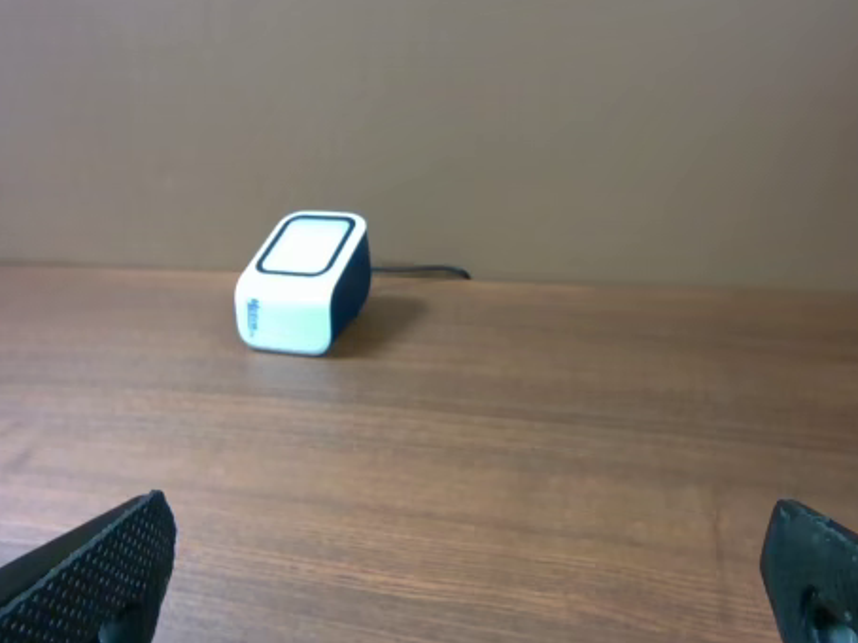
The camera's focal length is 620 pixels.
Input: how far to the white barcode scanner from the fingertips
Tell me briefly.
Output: 0.428 meters away.
